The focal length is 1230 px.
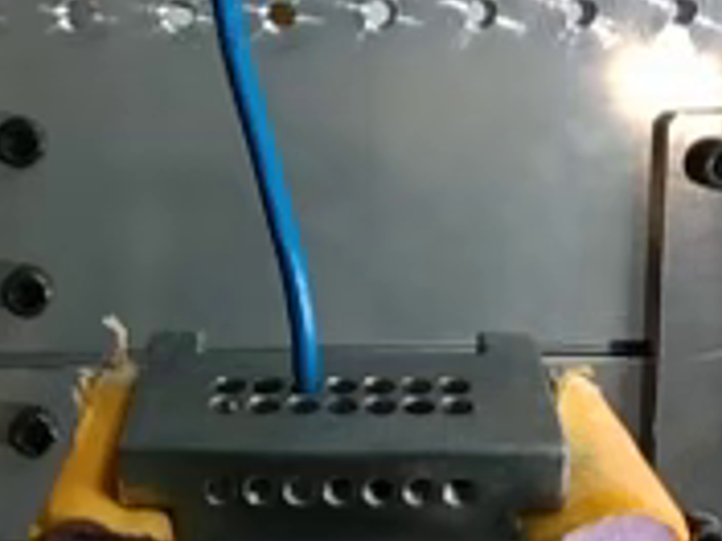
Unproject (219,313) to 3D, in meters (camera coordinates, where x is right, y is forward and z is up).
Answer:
(-0.029, 0.254, -0.009)

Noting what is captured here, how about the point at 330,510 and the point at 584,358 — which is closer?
the point at 330,510

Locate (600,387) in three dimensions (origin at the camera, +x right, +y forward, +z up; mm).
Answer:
(51, 265, -25)

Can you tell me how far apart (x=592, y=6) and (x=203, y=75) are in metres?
0.079

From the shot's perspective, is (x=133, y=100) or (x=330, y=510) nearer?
(x=330, y=510)

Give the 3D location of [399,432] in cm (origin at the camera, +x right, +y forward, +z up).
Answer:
(0.4, 11.3, -1.5)

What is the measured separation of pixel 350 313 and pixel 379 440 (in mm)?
146

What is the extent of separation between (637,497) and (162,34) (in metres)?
0.157

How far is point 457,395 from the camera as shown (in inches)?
4.70

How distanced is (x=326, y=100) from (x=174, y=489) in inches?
5.75

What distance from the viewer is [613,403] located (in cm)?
26.6

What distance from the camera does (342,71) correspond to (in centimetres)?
24.6

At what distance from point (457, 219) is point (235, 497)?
15.0 cm

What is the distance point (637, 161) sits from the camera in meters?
0.255

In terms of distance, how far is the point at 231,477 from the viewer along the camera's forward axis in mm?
110

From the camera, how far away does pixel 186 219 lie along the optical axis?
9.81 inches

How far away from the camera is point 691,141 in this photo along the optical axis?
0.252 m

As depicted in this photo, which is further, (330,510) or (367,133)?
(367,133)

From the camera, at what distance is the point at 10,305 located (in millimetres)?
247

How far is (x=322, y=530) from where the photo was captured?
112 mm

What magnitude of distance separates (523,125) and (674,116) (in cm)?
3.1
